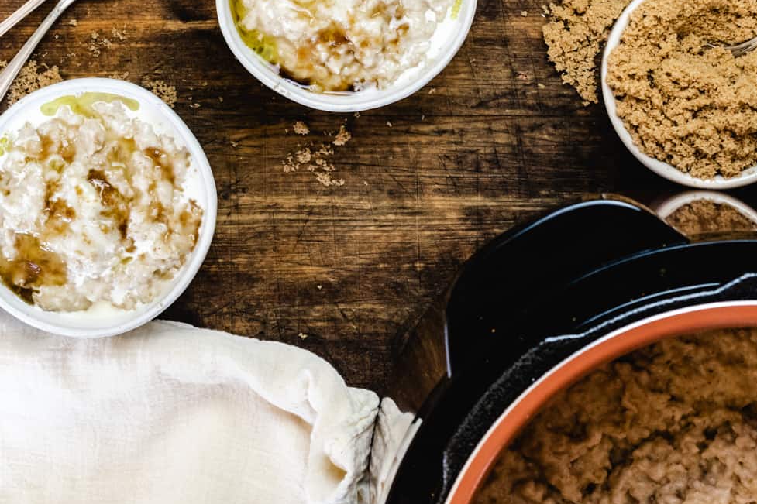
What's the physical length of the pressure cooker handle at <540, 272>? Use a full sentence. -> The estimated length of the pressure cooker handle at <540, 272> is 88 millimeters.
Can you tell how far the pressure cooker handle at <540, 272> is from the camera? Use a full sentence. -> The distance between the lens and the pressure cooker handle at <540, 272> is 439 millimeters.
